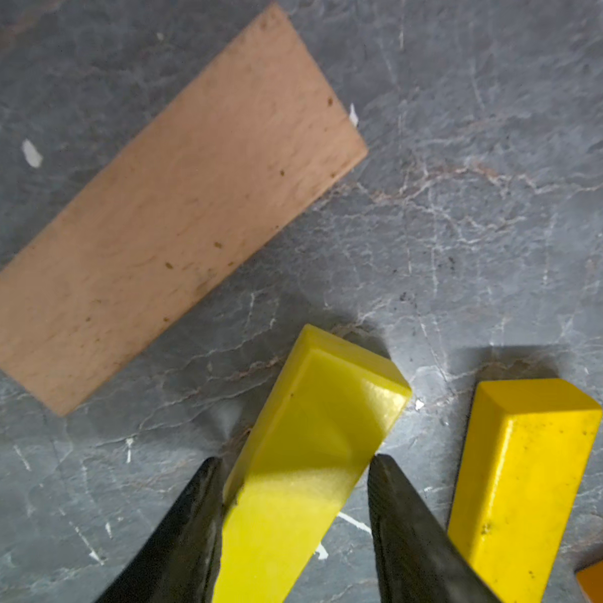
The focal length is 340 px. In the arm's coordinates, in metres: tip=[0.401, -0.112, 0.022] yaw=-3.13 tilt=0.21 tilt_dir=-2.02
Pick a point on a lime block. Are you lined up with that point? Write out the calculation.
Lime block: at (312, 413)
Where the gripper would land: (296, 479)
Error right in the picture ≈ 0.003 m
Error up in the picture ≈ 0.026 m
Picture right, in the arm's axes = (cos(yaw), sin(yaw)) = (cos(-3.13), sin(-3.13)) = (-1.000, -0.012)
Picture up, in the arm's axes = (-sin(yaw), cos(yaw)) = (0.012, -1.000)
Move = error right · picture right + error up · picture up = 0.003 · (-1.000, -0.012) + 0.026 · (0.012, -1.000) = (-0.003, -0.026) m
Goal = tip + move = (0.401, -0.112) + (-0.003, -0.026) = (0.398, -0.138) m
Length of the move = √((-0.003)² + (-0.026)²) = 0.026 m
Lined up (within 0.02 m)? 0.026 ≥ 0.02, so no
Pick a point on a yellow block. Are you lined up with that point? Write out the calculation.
Yellow block: at (521, 470)
Where the gripper would land: (296, 479)
Error right in the picture ≈ 0.062 m
Error up in the picture ≈ 0.003 m
Picture right, in the arm's axes = (cos(yaw), sin(yaw)) = (cos(-3.13), sin(-3.13)) = (-1.000, -0.012)
Picture up, in the arm's axes = (-sin(yaw), cos(yaw)) = (0.012, -1.000)
Move = error right · picture right + error up · picture up = 0.062 · (-1.000, -0.012) + 0.003 · (0.012, -1.000) = (-0.062, -0.004) m
Goal = tip + move = (0.401, -0.112) + (-0.062, -0.004) = (0.339, -0.116) m
Length of the move = √((-0.062)² + (-0.004)²) = 0.062 m
Lined up (within 0.02 m)? 0.062 ≥ 0.02, so no
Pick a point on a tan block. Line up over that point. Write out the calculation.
Tan block: at (160, 209)
Where the gripper would land: (296, 479)
Error right in the picture ≈ -0.028 m
Error up in the picture ≈ 0.070 m
Picture right, in the arm's axes = (cos(yaw), sin(yaw)) = (cos(-3.13), sin(-3.13)) = (-1.000, -0.012)
Picture up, in the arm's axes = (-sin(yaw), cos(yaw)) = (0.012, -1.000)
Move = error right · picture right + error up · picture up = -0.028 · (-1.000, -0.012) + 0.070 · (0.012, -1.000) = (0.029, -0.070) m
Goal = tip + move = (0.401, -0.112) + (0.029, -0.070) = (0.430, -0.182) m
Length of the move = √(0.029² + (-0.070)²) = 0.076 m
Already lined up (within 0.02 m)? 0.076 ≥ 0.02, so no
